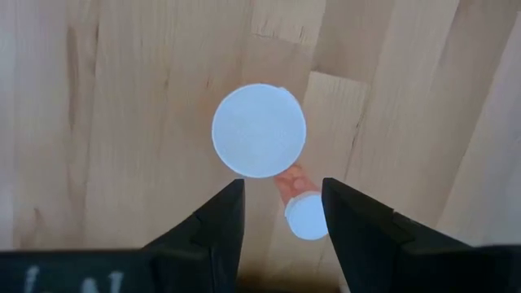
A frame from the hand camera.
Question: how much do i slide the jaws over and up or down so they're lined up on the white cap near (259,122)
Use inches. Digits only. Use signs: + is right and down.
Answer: (-0.4, -0.9)

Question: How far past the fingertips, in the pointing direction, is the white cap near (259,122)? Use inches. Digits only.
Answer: 0.8

